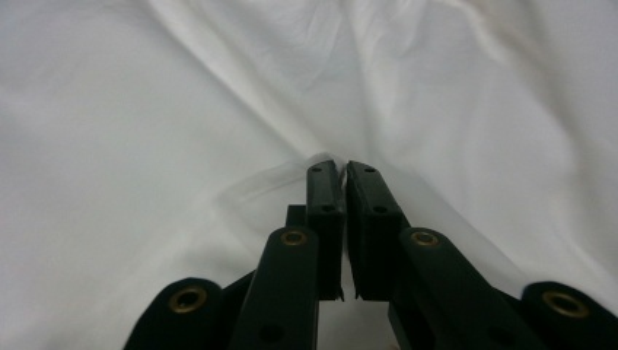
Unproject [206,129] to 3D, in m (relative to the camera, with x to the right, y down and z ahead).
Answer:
(-0.052, -0.023, 0.161)

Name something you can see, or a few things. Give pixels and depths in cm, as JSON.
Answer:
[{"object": "fabric", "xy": [145, 146], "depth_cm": 16.4}]

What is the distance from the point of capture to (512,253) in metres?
0.138

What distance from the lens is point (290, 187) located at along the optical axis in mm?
143

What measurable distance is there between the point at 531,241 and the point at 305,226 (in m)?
0.119

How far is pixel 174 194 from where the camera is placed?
6.01 inches

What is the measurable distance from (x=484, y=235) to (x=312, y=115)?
0.311 feet

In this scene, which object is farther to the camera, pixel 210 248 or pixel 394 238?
pixel 210 248

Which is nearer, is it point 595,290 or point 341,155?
point 595,290

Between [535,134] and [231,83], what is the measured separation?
6.35 inches

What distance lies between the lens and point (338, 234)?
7.8 cm

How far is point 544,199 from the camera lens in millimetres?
149

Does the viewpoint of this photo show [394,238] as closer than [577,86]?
Yes

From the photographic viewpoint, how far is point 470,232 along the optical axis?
0.409 ft

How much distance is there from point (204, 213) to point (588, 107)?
20.6 centimetres

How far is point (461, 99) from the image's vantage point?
0.568ft

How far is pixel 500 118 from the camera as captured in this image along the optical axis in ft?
0.554

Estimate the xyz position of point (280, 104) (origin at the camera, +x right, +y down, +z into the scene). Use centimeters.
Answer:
(-1.4, -3.6, 16.3)
